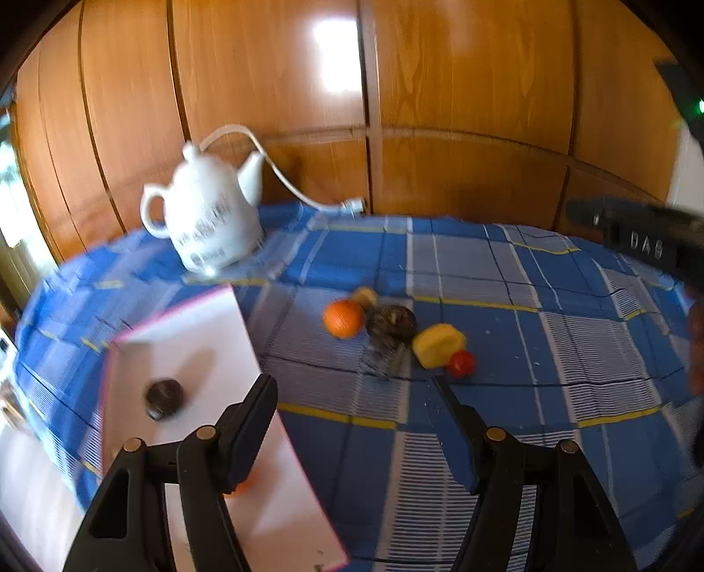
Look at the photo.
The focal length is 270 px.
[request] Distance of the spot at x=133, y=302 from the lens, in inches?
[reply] 13.0 in
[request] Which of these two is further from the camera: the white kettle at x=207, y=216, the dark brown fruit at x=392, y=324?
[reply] the white kettle
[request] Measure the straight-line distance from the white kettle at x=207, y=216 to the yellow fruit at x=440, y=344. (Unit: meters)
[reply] 0.327 m
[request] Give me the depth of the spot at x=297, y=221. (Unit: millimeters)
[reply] 477 mm
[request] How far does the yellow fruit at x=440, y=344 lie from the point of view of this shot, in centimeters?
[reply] 23.2 cm
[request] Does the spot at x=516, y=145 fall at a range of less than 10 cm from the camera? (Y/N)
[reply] N
